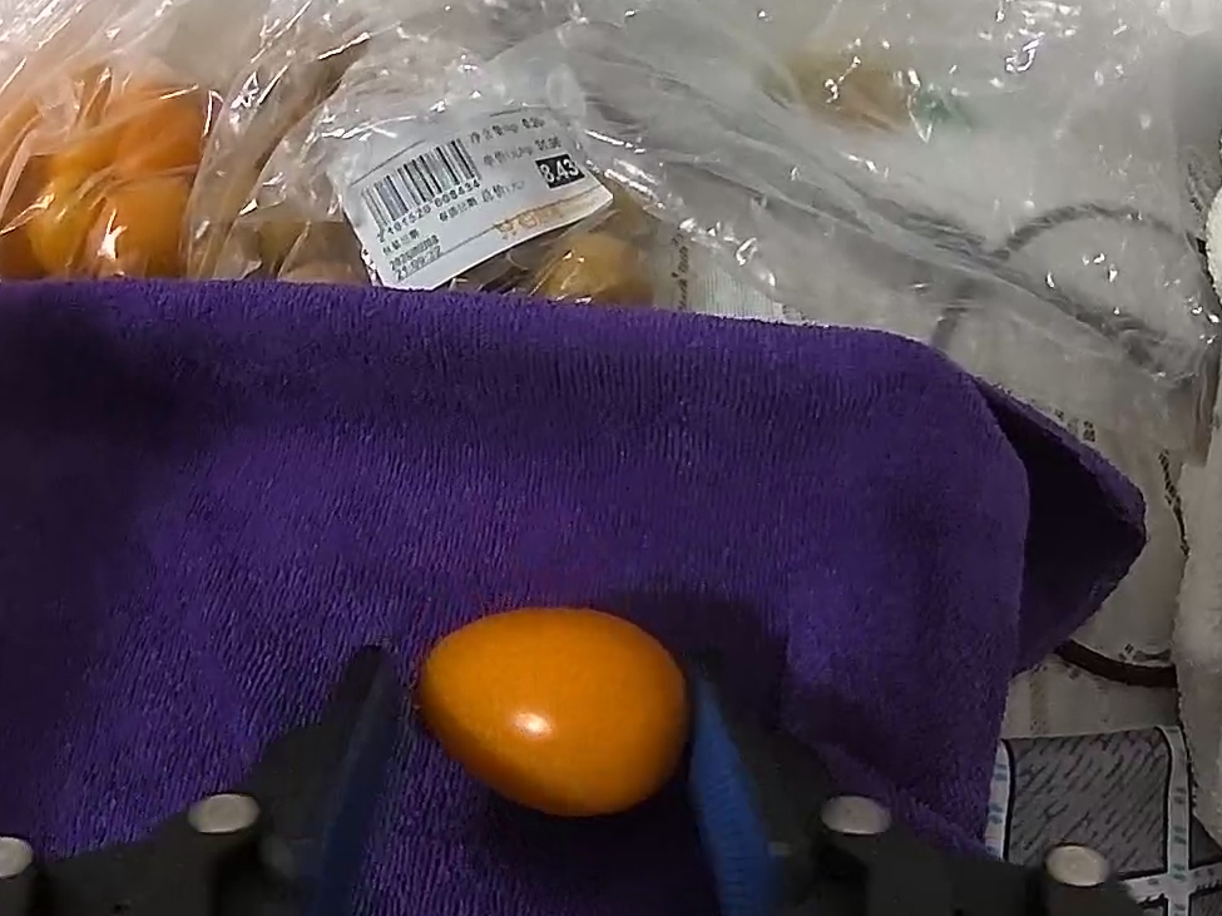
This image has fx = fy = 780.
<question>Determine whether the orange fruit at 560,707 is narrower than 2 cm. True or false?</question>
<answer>False.</answer>
